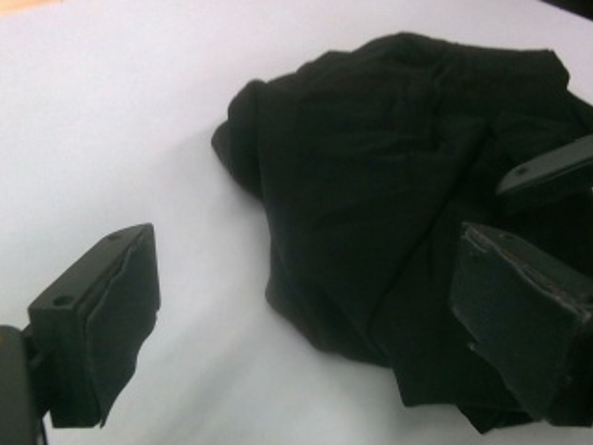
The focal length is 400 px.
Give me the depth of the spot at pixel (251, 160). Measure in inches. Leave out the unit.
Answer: 7.6
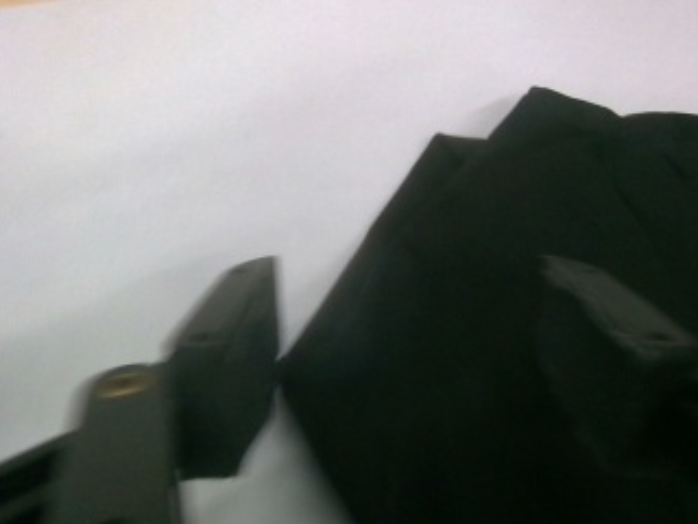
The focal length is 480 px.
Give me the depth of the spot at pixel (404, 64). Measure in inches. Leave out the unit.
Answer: 6.8
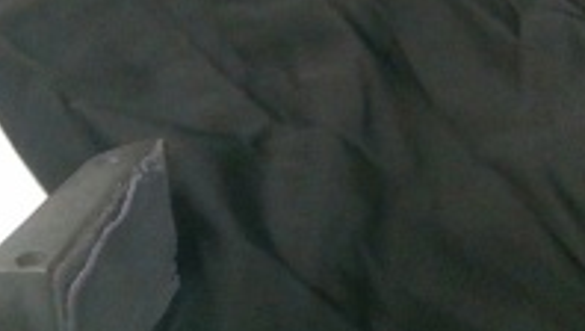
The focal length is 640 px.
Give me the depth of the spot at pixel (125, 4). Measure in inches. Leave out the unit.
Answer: 4.9
